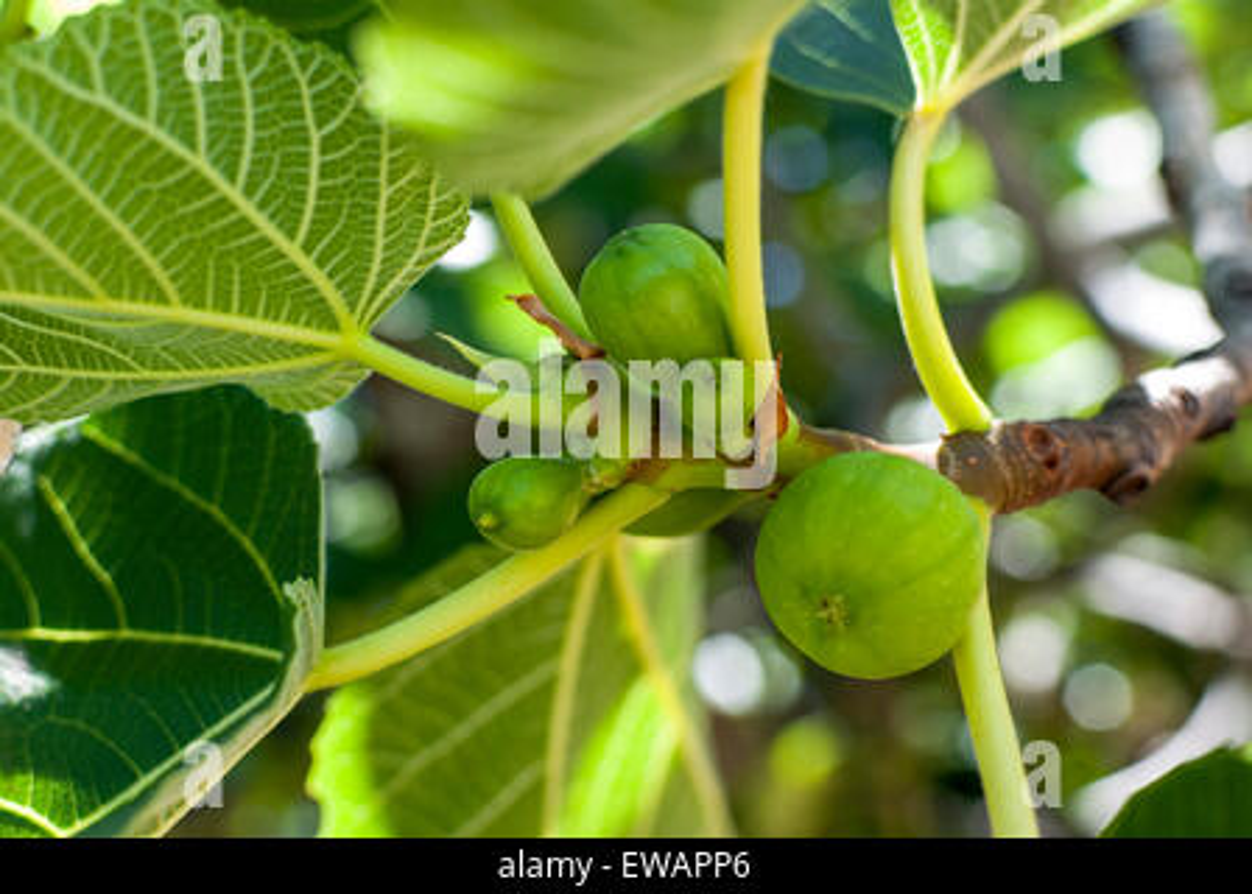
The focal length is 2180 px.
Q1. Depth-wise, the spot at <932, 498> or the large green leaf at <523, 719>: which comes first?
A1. Measured from the camera, the closer of the spot at <932, 498> and the large green leaf at <523, 719> is the spot at <932, 498>.

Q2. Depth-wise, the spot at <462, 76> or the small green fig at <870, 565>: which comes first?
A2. Measured from the camera, the closer of the spot at <462, 76> and the small green fig at <870, 565> is the spot at <462, 76>.

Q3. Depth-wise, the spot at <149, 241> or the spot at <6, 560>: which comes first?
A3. Measured from the camera, the closer of the spot at <149, 241> and the spot at <6, 560> is the spot at <149, 241>.

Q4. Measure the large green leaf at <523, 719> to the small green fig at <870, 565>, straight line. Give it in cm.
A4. The real-world distance between the large green leaf at <523, 719> and the small green fig at <870, 565> is approximately 16.6 centimetres.

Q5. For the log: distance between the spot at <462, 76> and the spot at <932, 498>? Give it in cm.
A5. The Euclidean distance from the spot at <462, 76> to the spot at <932, 498> measures 10.2 centimetres.

